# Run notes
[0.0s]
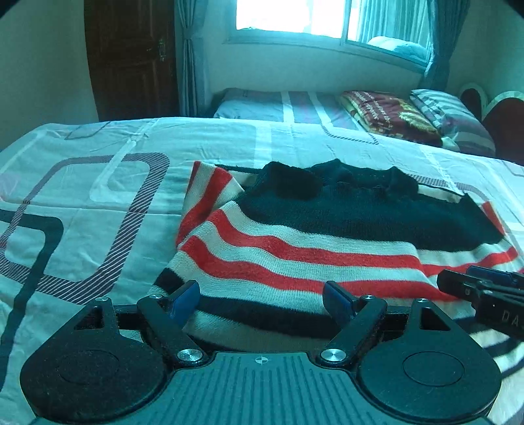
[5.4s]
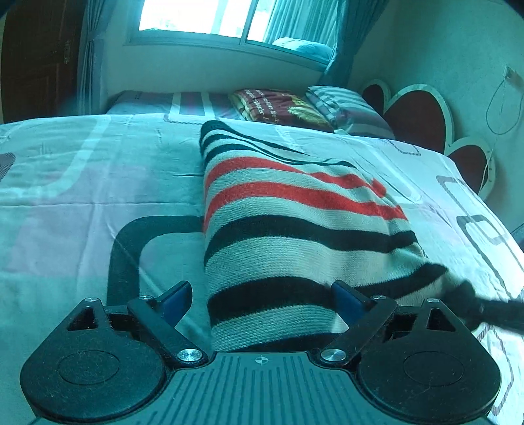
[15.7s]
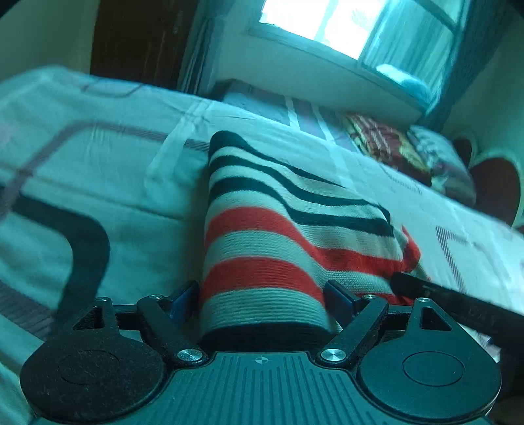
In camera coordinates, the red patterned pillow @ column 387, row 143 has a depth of 1.2 metres.
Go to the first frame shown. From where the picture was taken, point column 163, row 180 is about 0.3 metres away.
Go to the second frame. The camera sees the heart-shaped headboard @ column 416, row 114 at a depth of 1.4 metres.
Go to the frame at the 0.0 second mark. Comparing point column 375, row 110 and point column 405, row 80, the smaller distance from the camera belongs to point column 375, row 110.
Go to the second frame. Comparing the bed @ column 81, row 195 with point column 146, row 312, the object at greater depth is the bed @ column 81, row 195.
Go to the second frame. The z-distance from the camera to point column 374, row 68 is 1.7 metres.
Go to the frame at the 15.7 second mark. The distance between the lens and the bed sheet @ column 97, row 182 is 0.2 metres.
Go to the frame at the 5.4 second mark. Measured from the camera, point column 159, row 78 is 1.4 metres away.
